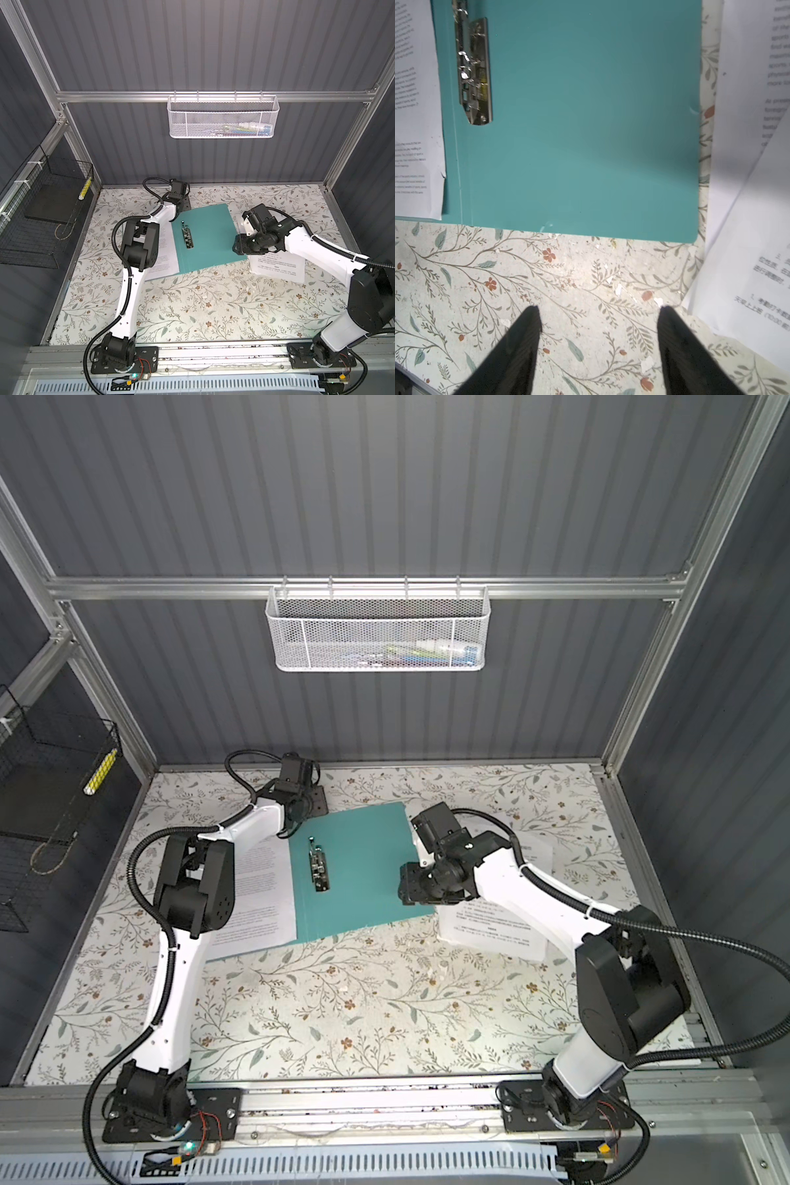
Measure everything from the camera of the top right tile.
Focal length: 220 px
Q1. Gripper-to-folder @ column 585, row 137 alignment offset, please.
a) left 1.0 cm, down 4.0 cm
b) left 1.0 cm, up 4.0 cm
A1. b

Q2. Robot, how far forward along the gripper's axis is the folder @ column 585, row 137 from your fingertips?
a) 3.2 cm
b) 5.2 cm
c) 8.4 cm
d) 13.7 cm
A2. d

